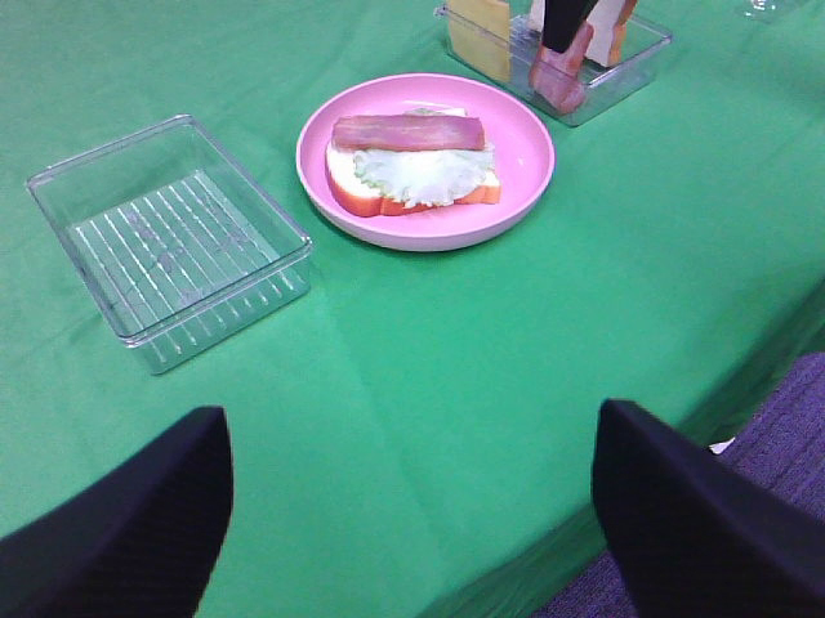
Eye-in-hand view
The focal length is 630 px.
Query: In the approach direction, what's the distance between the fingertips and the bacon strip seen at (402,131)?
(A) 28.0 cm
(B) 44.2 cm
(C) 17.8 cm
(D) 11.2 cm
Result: B
